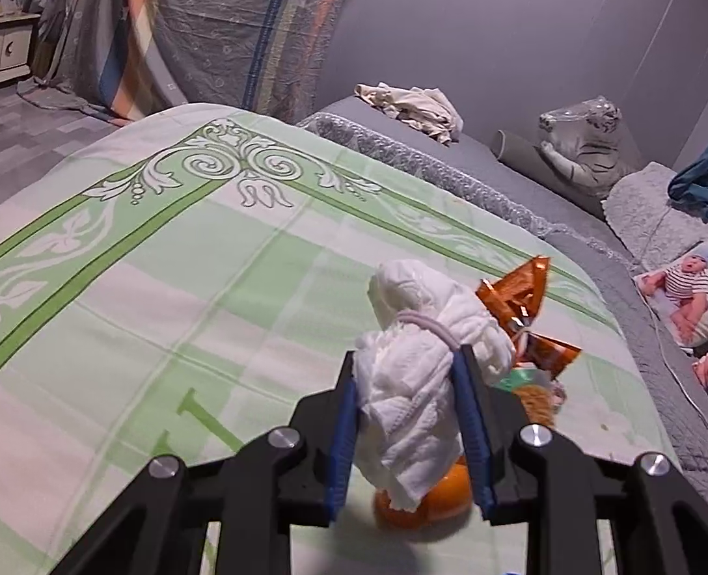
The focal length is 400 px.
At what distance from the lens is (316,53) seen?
166.4cm

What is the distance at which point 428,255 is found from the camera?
1.452 ft

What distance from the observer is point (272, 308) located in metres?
0.293

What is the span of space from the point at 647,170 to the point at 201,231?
2.357 meters

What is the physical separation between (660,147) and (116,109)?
10.727 feet

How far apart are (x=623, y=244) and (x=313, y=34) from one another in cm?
180.4

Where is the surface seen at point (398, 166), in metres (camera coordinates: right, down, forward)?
(0.148, -0.414, 1.320)

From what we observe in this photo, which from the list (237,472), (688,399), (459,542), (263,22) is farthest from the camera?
(263,22)

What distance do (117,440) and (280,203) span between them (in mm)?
296

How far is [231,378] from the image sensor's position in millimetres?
231

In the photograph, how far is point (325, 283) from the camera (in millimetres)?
339

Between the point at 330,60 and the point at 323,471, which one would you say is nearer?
the point at 323,471

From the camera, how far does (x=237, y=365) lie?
241 mm

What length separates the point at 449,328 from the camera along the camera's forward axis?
134 millimetres

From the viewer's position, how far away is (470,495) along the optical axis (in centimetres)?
19.1

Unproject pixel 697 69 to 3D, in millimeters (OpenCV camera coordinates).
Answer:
(2111, -1364, 1515)

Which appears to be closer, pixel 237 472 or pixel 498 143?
pixel 237 472

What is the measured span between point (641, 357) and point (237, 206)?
874 millimetres

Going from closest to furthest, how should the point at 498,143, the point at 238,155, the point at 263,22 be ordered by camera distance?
the point at 238,155
the point at 263,22
the point at 498,143

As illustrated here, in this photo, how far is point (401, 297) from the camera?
142 millimetres

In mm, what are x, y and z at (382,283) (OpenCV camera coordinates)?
(11, -2, 151)

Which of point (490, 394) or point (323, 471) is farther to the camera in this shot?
point (490, 394)
